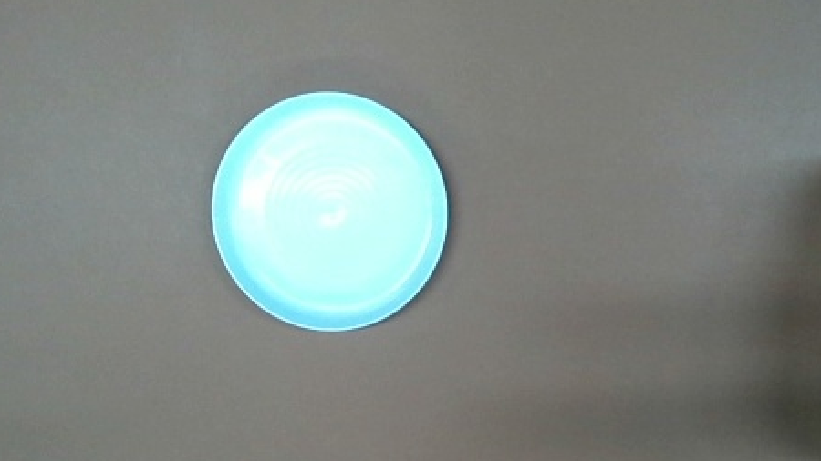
What's the minimum gripper opening that fits around the blue plate, in cm? 18.5 cm
How far from the camera would you say the blue plate is, in cm? 56.6 cm
